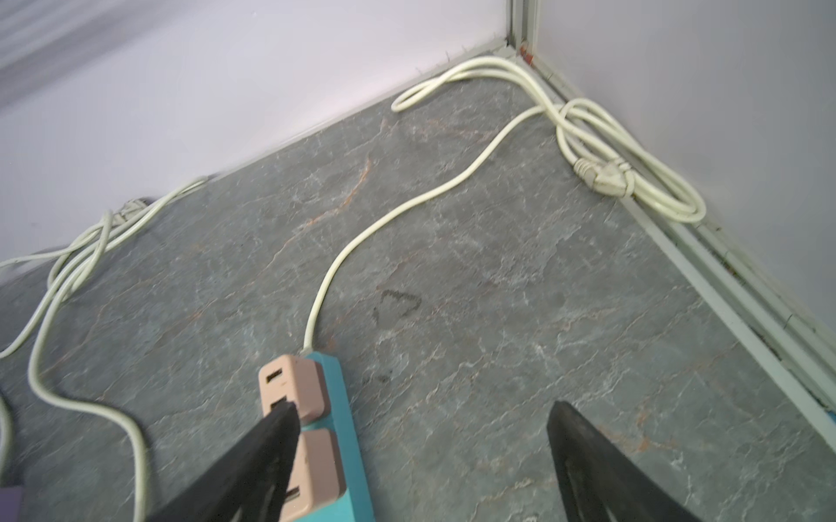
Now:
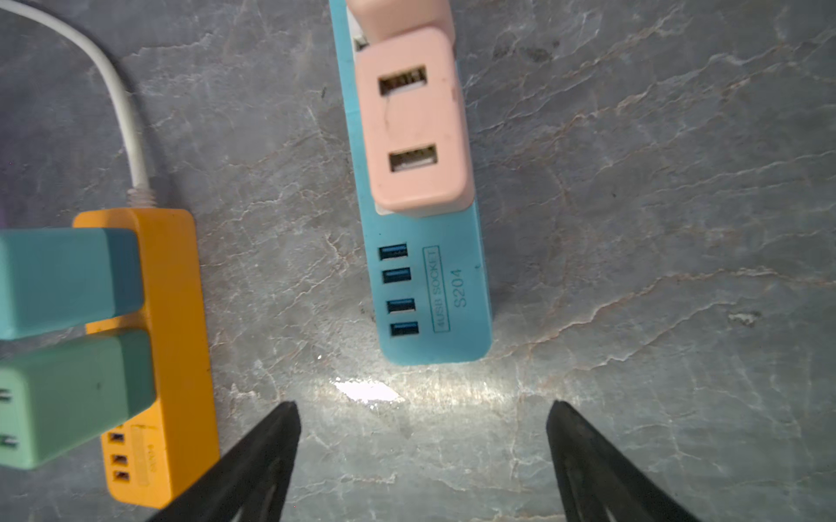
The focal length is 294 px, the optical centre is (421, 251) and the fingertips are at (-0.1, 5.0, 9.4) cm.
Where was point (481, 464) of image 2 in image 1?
out of view
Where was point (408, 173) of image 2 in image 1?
[288, 503]
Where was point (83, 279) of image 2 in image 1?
out of view
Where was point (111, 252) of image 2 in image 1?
out of view
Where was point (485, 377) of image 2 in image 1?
out of view
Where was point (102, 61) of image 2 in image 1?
[134, 431]
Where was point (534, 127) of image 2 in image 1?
[389, 419]
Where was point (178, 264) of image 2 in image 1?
out of view
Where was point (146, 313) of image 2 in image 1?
out of view
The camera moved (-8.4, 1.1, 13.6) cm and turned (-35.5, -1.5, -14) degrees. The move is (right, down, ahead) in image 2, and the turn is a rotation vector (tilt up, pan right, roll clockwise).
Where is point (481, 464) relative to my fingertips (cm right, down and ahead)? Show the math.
In image 1: out of view, so can't triangulate
Depth by eye ≈ 15.3 cm
Right of the camera ≈ 3.1 cm
Down from the camera ≈ 10.4 cm
From the fingertips = (right, down, depth) - fingertips = (3.1, 10.4, 15.3) - (-0.1, 5.0, 9.4) = (3.2, 5.4, 5.9) cm
Would closing now pinch that exact spot? no
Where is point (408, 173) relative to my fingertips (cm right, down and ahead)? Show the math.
In image 1: (288, 503)
Lens distortion: small
With the camera's turn undone = (288, 503) rotated by (35.5, 1.5, 14) degrees = (300, 250)
Parallax in x = 300 - 408 = -108 px
Pixels from centre = 300 - 421 = -121 px
Depth = (focal length × move right - pixels from centre × move ahead) / parallax = (294 × (-8.4) - (-121) × 13.6) / (-108) = (-2469.6 - (-1645.6)) / (-108) = -824 / (-108) = 7.6 cm
Right of the camera = (x - centre x) × depth / focal length = (408 - 421) × 7.6 / 294 = -0.3 cm
Down from the camera = (y - centre y) × depth / focal length = (173 - 251) × 7.6 / 294 = -2.0 cm
From the fingertips = (right, down, depth) - fingertips = (-0.3, -2.0, 7.6) - (-0.1, 5.0, 9.4) = (-0.2, -7.0, -1.8) cm
Would closing now pinch that exact spot? no
